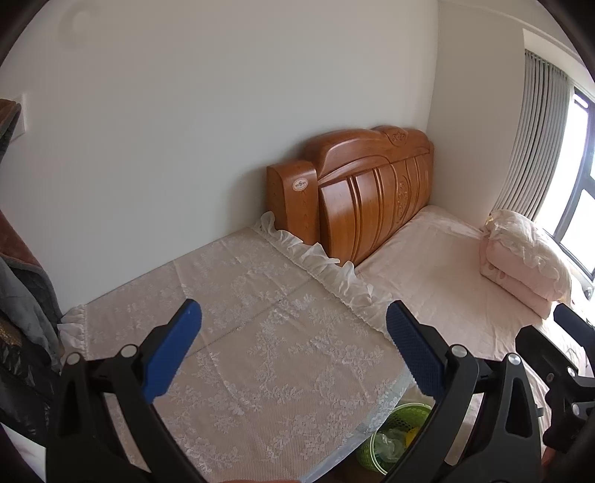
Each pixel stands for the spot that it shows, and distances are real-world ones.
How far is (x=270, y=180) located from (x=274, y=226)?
0.14 m

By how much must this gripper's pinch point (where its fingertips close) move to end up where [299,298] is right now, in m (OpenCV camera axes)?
(0.012, 0.089, 0.362)

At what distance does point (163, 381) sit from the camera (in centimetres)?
6.6

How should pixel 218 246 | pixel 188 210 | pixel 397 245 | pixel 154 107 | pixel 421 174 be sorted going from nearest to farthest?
pixel 154 107
pixel 188 210
pixel 218 246
pixel 397 245
pixel 421 174

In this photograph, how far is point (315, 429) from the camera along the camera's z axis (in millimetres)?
271

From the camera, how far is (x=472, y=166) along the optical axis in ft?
4.17

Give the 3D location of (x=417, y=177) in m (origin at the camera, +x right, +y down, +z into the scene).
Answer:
(0.762, -0.394, 1.227)

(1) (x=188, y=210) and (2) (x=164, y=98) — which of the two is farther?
(1) (x=188, y=210)

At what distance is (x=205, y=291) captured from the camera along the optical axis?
496 millimetres

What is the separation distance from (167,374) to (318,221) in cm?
70.0

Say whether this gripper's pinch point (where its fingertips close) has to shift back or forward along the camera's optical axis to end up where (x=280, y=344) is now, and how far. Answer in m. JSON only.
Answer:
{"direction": "forward", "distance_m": 0.271}

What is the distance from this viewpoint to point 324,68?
0.60 m

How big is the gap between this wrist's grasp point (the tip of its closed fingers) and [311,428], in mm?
299

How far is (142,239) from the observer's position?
0.49 m

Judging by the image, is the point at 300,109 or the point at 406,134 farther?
the point at 406,134

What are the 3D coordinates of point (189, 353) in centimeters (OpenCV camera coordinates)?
(-19.8, 21.2, 36.6)

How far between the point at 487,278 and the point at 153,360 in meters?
1.49

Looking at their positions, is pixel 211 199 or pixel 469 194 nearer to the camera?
pixel 211 199

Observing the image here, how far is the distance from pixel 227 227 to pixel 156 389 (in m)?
0.63

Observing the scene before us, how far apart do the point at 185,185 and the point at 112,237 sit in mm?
231

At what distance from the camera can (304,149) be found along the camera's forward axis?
70.6 cm

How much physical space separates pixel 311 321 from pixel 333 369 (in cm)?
11.4

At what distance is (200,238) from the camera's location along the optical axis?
24.31 inches

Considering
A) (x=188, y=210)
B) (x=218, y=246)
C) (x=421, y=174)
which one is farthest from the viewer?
(x=421, y=174)

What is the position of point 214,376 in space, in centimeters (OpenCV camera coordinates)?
(-14.1, 23.9, 33.7)

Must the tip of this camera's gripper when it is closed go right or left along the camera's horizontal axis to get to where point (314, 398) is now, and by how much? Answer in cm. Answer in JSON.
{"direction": "right", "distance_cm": 3.5}

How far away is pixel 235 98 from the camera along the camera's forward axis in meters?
0.49
